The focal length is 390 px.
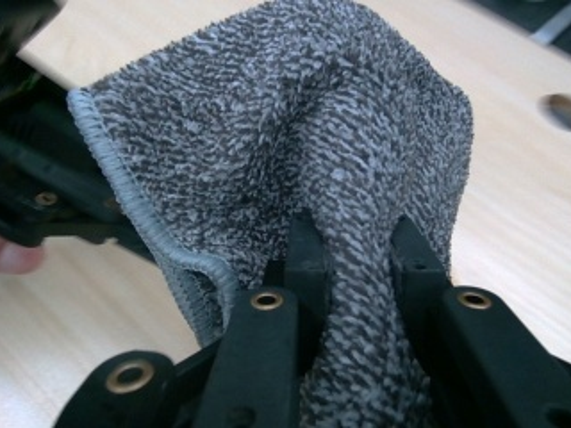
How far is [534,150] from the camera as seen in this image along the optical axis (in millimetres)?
321

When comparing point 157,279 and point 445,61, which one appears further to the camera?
point 445,61

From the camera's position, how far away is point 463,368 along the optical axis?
58 mm

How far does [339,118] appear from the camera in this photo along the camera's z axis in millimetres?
95

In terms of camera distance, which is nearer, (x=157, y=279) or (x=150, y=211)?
(x=150, y=211)

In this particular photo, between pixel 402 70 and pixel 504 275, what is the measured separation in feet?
0.678

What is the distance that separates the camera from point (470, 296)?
0.233 feet

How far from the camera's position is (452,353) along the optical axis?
0.206ft

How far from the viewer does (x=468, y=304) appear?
0.069 metres

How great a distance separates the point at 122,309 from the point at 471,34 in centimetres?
41.6

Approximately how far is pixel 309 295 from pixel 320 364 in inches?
0.53

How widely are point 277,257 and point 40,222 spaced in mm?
107

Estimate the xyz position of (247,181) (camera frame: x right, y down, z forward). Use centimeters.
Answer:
(-0.9, -0.8, 9.7)

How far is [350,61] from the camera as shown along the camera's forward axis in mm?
103

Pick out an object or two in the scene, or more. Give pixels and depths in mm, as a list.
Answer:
- grey towel (293, 134): 100 mm

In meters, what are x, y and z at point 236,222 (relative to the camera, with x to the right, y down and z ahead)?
(-0.012, 0.002, 0.101)

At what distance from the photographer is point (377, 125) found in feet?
0.314

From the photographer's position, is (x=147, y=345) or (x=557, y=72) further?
(x=557, y=72)
